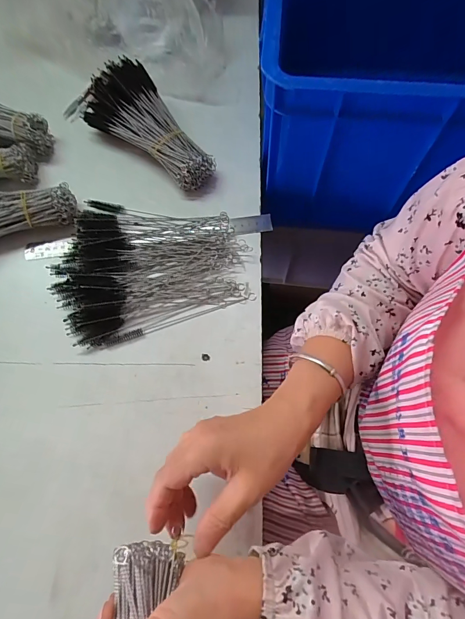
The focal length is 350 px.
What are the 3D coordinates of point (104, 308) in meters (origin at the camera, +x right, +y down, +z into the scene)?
(-0.152, -0.001, 0.417)

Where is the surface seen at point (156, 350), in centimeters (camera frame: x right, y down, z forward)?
(-9.1, 4.9, 41.8)

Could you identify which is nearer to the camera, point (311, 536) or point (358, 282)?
point (311, 536)

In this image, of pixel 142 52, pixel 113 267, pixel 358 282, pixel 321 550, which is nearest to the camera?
pixel 321 550

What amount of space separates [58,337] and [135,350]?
0.097 metres

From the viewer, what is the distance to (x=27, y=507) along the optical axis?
0.369 meters

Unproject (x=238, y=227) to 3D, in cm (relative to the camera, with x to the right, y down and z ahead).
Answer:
(0.7, -11.1, 47.4)

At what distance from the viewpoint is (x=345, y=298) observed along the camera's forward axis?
0.328 metres

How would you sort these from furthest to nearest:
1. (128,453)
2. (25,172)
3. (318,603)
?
(25,172)
(128,453)
(318,603)

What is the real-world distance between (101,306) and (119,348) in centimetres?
5.3

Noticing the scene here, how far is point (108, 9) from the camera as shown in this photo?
20.09 inches

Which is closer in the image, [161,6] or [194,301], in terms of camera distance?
[194,301]

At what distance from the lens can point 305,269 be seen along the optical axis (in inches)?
28.24

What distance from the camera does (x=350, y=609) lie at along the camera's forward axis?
0.223 m

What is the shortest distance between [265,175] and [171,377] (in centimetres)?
30.5

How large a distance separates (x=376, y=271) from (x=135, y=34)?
509 millimetres

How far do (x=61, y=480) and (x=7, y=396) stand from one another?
11.7cm

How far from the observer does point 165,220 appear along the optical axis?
1.502 feet

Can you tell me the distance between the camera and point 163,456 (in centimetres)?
37.9

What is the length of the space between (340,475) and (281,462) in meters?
0.130

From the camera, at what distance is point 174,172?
47.3cm

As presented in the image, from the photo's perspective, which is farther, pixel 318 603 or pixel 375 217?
pixel 375 217

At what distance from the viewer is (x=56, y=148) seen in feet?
1.727
